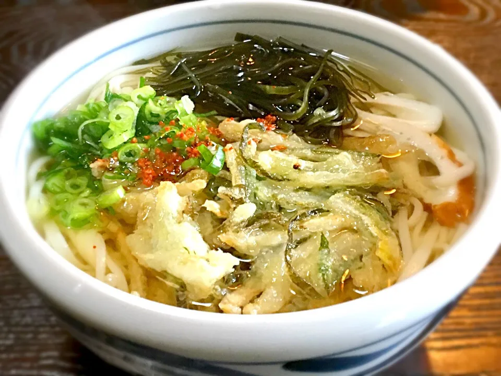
Report the depth value at the shredded kelp. (in millimeters) Tell me briefly. Answer: Maybe 272 mm.
Report the depth value at the surface at column 123, row 57. (in millimeters) Tell me briefly. Answer: Maybe 262 mm.
Report the depth value at the surface at column 356, row 315. (in millimeters) Tell me briefly. Answer: Maybe 173 mm.
Report the depth value at the surface at column 352, row 273. (in millimeters) Tell me briefly. Answer: Maybe 212 mm.
Report the depth value at the surface at column 154, row 109. (in millimeters) Tell me briefly. Answer: Maybe 246 mm.
I'd like to know the distance between the shredded kelp @ column 267, row 85 and the surface at column 352, row 273. (in millimeters) Tell me briefly. Answer: Around 90 mm.
So how far is the surface at column 154, row 109 from the surface at column 123, row 57 in millimeters? Tell me briefly. Answer: Around 29 mm.
